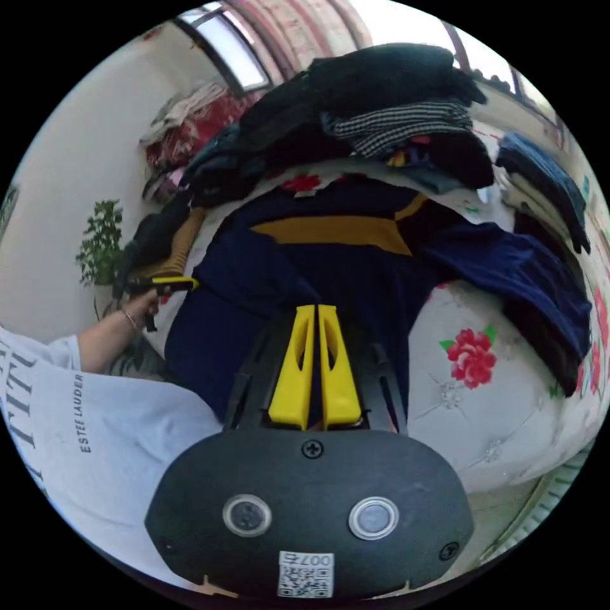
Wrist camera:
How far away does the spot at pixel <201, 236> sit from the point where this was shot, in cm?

52.3

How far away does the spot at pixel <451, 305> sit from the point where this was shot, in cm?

20.5

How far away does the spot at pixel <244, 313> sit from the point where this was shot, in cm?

31.7

